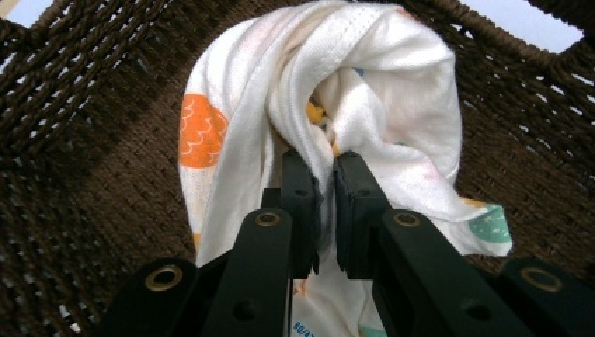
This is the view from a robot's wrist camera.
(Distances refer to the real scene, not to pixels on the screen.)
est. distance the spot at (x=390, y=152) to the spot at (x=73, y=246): 21 centimeters
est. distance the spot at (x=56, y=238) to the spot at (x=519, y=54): 28 centimeters
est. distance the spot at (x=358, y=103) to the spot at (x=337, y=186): 4 centimeters
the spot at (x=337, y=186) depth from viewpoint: 10 centimeters
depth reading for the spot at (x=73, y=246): 20 centimeters
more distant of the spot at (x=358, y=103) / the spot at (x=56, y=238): The spot at (x=56, y=238)
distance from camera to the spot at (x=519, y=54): 14 centimeters
